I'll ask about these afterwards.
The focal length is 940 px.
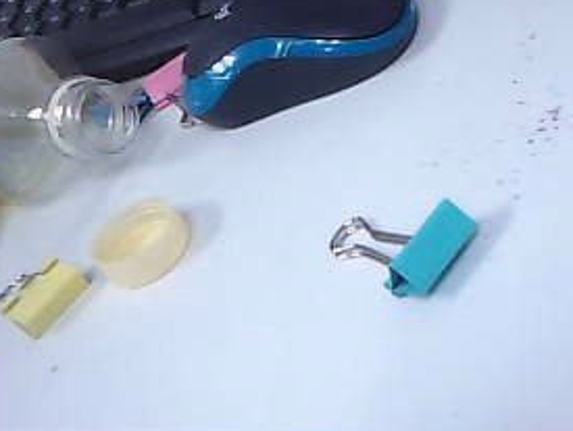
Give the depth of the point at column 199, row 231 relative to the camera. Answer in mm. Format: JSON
{"estimate_mm": 330}
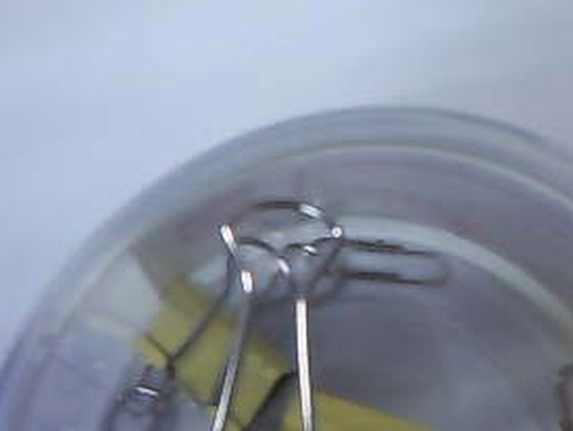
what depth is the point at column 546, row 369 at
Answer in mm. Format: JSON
{"estimate_mm": 177}
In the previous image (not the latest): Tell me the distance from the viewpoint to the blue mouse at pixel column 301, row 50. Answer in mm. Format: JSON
{"estimate_mm": 340}
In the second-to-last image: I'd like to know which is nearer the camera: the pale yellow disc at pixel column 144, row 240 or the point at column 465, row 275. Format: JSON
{"estimate": "point at column 465, row 275"}
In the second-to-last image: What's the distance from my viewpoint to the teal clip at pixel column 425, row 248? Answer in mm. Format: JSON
{"estimate_mm": 245}
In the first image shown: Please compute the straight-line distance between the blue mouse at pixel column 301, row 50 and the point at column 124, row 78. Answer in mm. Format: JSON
{"estimate_mm": 141}
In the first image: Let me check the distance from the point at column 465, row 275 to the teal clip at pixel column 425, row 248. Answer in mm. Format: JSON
{"estimate_mm": 13}
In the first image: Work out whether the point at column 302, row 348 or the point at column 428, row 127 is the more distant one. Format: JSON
{"estimate": "point at column 428, row 127"}
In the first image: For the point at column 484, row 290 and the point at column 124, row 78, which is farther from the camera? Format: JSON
{"estimate": "point at column 124, row 78"}
